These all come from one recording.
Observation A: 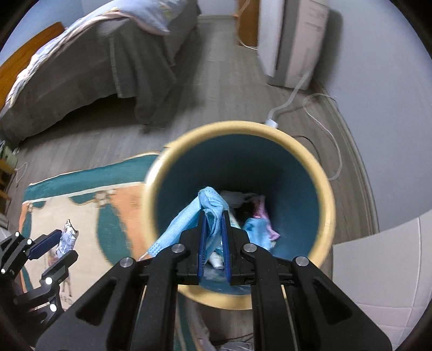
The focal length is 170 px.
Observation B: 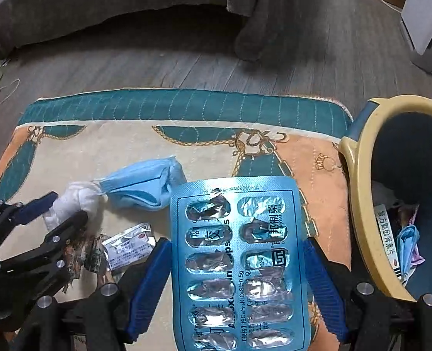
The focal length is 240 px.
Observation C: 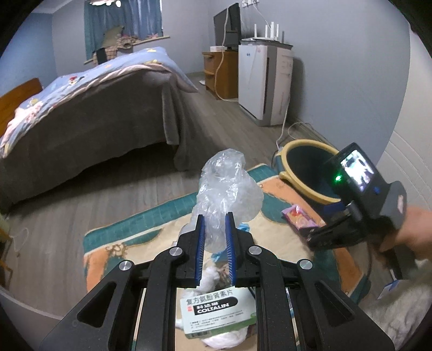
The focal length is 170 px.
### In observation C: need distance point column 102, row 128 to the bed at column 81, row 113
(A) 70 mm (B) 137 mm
(B) 137 mm

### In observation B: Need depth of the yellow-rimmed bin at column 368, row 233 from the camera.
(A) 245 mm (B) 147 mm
(B) 147 mm

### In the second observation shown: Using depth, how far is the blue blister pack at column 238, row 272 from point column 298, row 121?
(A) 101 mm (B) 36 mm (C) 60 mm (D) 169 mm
(D) 169 mm

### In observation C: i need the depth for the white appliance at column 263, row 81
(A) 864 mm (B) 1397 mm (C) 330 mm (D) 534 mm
(A) 864 mm

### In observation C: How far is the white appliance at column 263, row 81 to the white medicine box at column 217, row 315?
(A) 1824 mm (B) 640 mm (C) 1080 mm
(C) 1080 mm

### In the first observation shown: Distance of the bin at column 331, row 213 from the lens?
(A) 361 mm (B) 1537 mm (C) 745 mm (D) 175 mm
(D) 175 mm

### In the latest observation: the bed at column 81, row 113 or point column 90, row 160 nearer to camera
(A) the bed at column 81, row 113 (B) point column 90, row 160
(A) the bed at column 81, row 113

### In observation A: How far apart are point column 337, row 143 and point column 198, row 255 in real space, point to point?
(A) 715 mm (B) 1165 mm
(A) 715 mm

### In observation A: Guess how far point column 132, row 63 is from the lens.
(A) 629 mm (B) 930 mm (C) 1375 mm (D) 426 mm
(D) 426 mm

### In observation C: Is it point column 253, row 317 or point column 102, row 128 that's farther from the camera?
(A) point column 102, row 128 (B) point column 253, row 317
(A) point column 102, row 128

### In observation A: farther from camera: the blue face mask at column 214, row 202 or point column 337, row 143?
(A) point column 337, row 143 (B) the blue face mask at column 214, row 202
(A) point column 337, row 143

